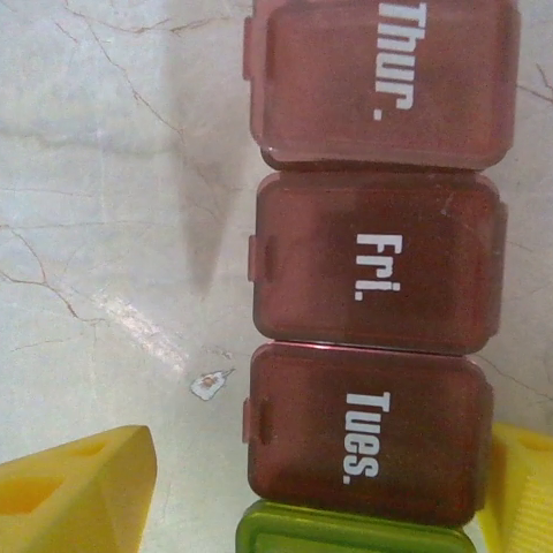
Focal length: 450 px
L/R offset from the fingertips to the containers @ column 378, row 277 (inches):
0.4 right
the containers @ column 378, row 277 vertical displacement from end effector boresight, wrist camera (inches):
1.6 up
